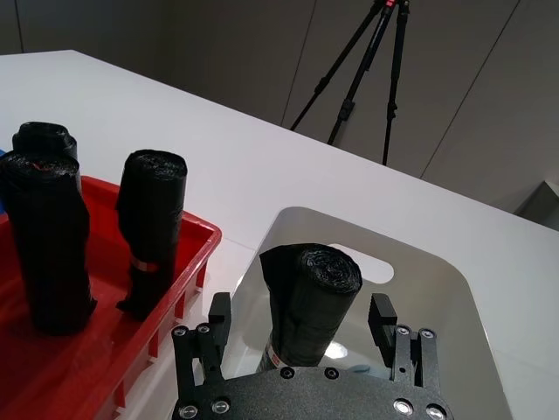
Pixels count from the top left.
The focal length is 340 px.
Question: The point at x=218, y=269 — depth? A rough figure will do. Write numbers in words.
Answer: Forty-three centimetres.

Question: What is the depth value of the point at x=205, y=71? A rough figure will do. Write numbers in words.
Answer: Two hundred thirty-nine centimetres.

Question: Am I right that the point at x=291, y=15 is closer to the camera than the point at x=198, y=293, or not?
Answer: Nope.

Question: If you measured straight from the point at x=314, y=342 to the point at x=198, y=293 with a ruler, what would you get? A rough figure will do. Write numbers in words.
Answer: Nineteen centimetres.

